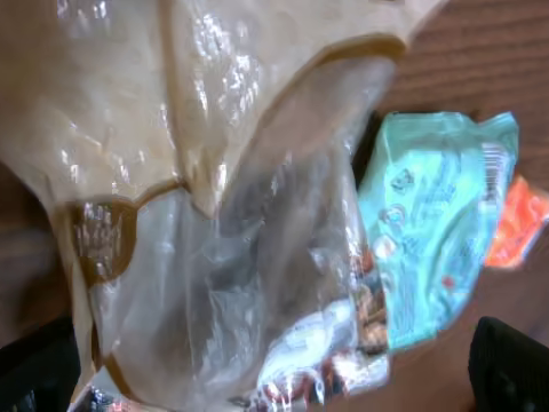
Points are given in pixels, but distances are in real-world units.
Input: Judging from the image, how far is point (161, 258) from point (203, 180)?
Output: approximately 2.8 centimetres
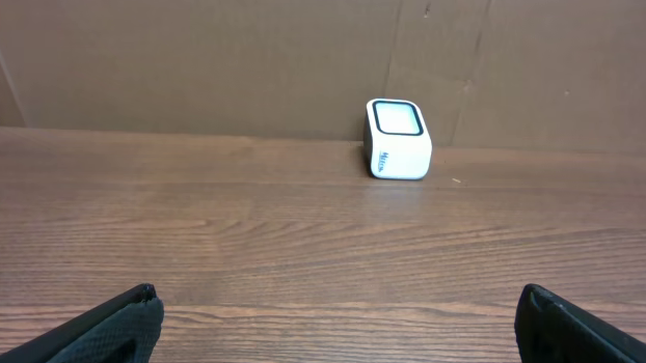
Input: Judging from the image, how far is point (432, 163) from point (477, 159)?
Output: approximately 9.8 centimetres
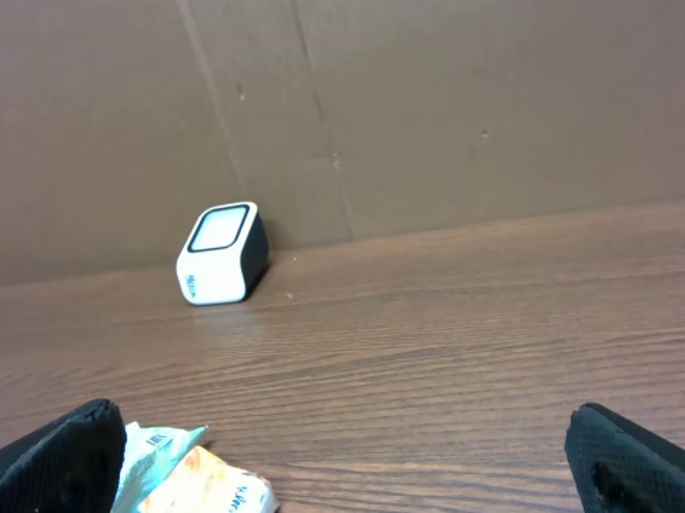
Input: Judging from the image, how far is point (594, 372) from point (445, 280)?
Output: approximately 19.3 centimetres
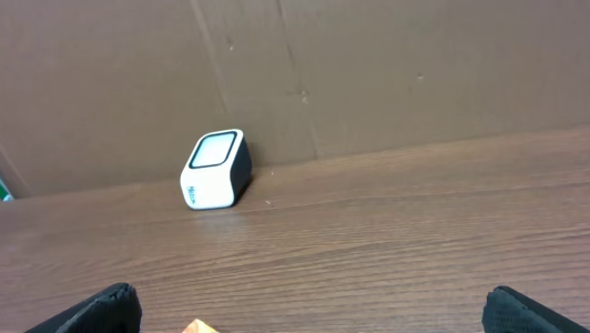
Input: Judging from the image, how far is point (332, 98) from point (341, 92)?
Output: approximately 1.8 centimetres
